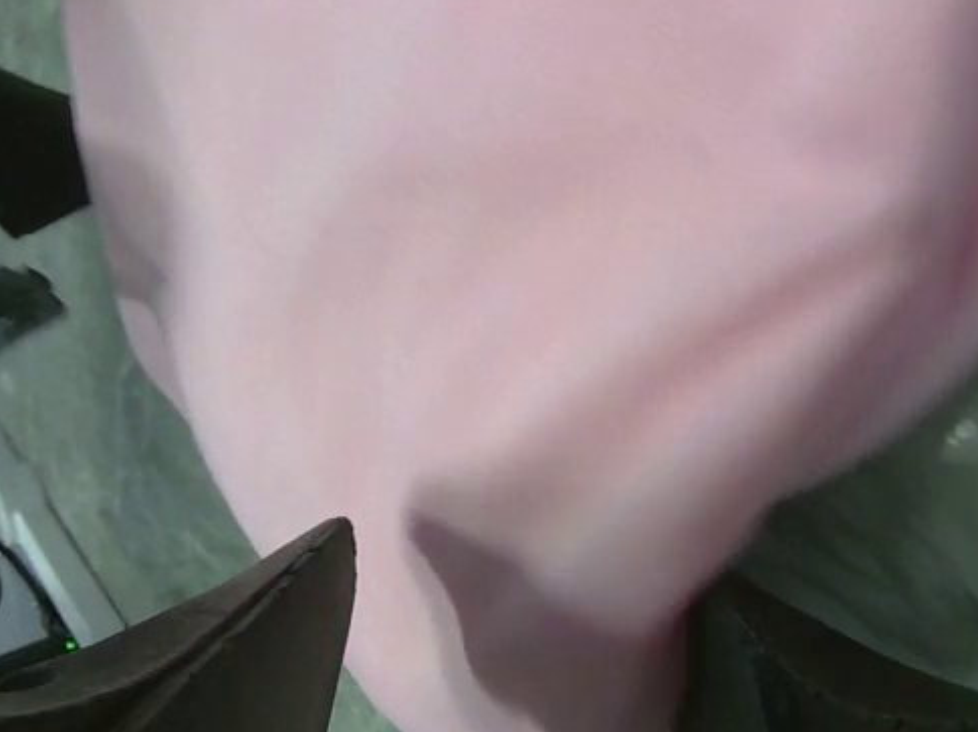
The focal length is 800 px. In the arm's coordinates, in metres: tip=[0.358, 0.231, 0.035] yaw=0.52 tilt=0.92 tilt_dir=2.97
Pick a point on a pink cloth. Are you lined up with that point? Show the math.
Pink cloth: at (571, 263)
Going straight down, the gripper lands at: (500, 537)
Gap right in the image ≈ 0.017 m
Gap up in the image ≈ 0.052 m
Image right, in the arm's axes = (cos(yaw), sin(yaw)) = (cos(0.52), sin(0.52)) = (0.868, 0.497)
Image up, in the arm's axes = (-sin(yaw), cos(yaw)) = (-0.497, 0.868)
Move = gap right * image right + gap up * image up = 0.017 * (0.868, 0.497) + 0.052 * (-0.497, 0.868) = (-0.011, 0.054) m
Target = tip + move = (0.358, 0.231) + (-0.011, 0.054) = (0.347, 0.285) m
Length of the move = sqrt((-0.011)^2 + 0.054^2) = 0.055 m
Lined up (within 0.02 m)? 0.055 >= 0.02, so no
